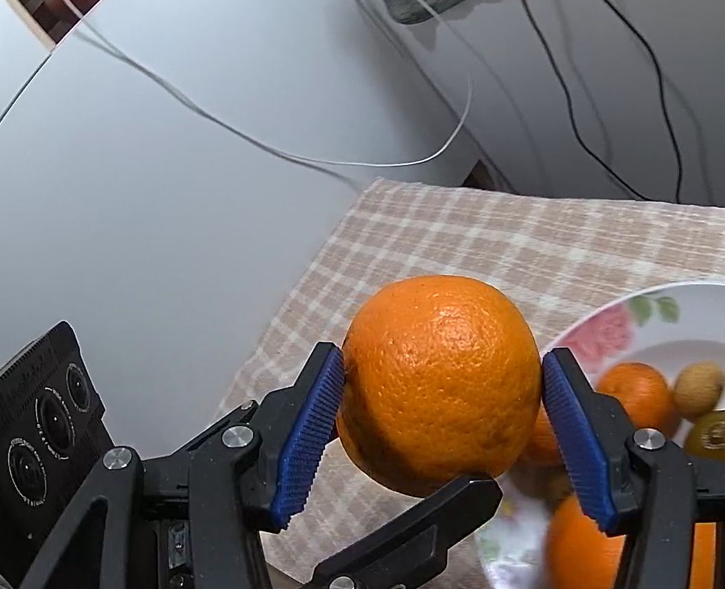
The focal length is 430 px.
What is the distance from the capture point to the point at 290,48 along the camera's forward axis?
425 mm

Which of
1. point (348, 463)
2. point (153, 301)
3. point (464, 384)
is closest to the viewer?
point (464, 384)

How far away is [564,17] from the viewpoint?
0.989 feet

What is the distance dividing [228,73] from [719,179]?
1.796 ft

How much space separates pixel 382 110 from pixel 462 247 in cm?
27.1

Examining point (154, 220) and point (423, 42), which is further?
point (423, 42)

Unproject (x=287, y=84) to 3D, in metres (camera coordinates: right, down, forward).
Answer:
(-0.092, -0.232, 0.437)

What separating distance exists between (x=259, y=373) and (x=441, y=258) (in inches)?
8.78

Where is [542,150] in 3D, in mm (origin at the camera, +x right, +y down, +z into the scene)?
(233, -189, 501)

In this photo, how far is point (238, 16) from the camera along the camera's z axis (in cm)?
38.4

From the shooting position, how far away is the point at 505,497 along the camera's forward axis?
0.576 feet

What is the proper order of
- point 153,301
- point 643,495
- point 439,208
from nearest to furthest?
point 643,495
point 439,208
point 153,301

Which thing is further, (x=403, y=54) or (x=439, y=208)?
(x=403, y=54)

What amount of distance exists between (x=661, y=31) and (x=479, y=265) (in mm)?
262

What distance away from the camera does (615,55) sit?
11.83 inches

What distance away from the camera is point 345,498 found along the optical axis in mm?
273

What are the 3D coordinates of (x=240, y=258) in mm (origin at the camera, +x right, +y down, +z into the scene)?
(-136, -37, 460)

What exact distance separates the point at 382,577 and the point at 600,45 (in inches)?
16.79

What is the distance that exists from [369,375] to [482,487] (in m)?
0.04

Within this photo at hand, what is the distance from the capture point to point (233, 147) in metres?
0.43

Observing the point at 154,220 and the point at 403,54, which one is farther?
the point at 403,54

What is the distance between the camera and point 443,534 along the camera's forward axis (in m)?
0.10

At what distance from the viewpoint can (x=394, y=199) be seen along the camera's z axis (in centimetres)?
43.9
